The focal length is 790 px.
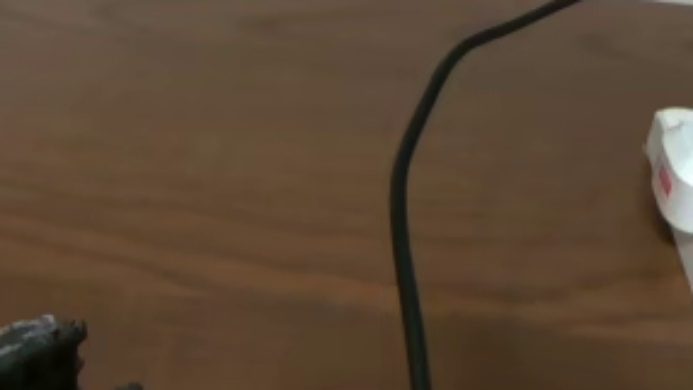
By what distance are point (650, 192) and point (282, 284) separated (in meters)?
0.192

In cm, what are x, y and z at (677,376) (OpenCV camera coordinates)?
(13.0, 7.1, 30.2)

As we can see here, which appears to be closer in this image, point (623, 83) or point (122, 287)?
point (122, 287)

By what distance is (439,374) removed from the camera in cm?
30.6

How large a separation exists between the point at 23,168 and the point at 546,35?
13.07 inches

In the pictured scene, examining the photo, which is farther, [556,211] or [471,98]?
[471,98]

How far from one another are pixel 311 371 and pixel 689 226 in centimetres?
17.4

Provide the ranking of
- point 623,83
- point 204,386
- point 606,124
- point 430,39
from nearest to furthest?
point 204,386, point 606,124, point 623,83, point 430,39

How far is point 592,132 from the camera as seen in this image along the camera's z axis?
0.432m

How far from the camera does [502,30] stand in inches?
20.62

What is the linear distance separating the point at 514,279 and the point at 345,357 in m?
0.083

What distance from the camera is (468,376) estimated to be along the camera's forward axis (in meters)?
0.304

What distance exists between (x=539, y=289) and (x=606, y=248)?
0.045 m

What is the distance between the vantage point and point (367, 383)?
11.94 inches

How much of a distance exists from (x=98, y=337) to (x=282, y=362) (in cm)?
7.2

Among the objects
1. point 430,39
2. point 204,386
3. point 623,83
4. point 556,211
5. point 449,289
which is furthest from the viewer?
point 430,39

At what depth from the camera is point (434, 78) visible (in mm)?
474

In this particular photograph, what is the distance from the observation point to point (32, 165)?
40.7 centimetres

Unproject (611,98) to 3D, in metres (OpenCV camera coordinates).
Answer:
(0.162, -0.058, 0.460)

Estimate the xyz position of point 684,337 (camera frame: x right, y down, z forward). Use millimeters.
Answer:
(140, 59, 317)

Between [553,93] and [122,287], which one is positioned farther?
[553,93]

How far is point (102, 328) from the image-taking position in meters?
0.325

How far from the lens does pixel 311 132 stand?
0.431m
